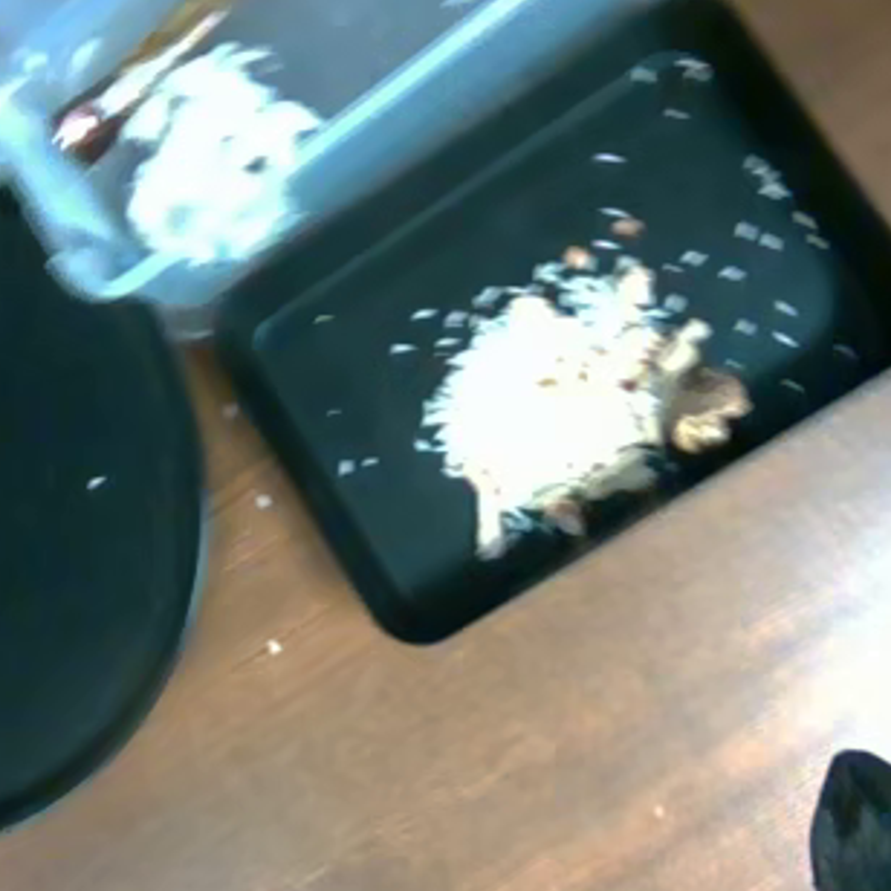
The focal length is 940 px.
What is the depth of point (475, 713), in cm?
44.7
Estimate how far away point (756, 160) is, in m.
0.425
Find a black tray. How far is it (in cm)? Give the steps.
Pixel: (669, 96)
Opposite edges: (296, 479), (828, 150)
Size in pixels = √((828 - 296)² + (479 - 150)²) = 626 px
Real size ≈ 27.8 cm
Distance from the camera = focal length × real size / size in pixels = 940 × 27.8 / 626 = 41.7 cm
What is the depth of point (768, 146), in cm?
42.2
